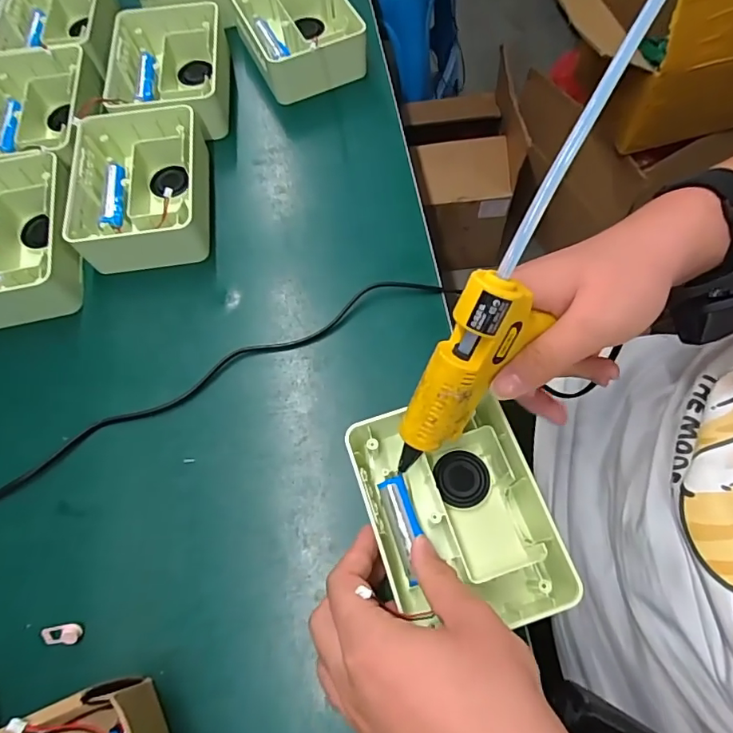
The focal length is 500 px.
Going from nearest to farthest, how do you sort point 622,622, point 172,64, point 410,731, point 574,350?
point 410,731, point 574,350, point 622,622, point 172,64

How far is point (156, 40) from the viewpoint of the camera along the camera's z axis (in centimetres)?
53.1

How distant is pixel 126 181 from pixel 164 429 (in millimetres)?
225

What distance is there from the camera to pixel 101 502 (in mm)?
357

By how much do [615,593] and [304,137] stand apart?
19.31 inches

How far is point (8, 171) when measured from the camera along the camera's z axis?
0.439 m

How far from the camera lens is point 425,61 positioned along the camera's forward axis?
127.1cm

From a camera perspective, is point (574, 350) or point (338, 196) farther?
point (338, 196)

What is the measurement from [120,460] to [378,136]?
14.93 inches

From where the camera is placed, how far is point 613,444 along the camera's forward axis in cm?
41.0

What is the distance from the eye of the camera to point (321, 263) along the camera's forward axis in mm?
440

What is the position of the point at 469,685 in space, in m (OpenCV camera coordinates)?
(0.044, 0.137, 0.212)

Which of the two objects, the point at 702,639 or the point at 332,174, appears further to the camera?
the point at 332,174

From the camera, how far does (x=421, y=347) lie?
40.1cm

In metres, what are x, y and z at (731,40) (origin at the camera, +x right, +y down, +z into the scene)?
(0.526, -0.471, 0.715)

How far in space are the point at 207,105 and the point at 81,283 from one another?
202 mm

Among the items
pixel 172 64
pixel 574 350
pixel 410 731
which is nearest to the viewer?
pixel 410 731

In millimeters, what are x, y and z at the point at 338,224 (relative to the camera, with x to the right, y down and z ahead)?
(-26, -131, 460)

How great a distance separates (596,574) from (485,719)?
0.219 m

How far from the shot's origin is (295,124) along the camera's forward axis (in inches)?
20.21

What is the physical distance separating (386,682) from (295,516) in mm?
144

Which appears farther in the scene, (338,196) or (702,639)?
(338,196)

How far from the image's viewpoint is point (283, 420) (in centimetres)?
37.9
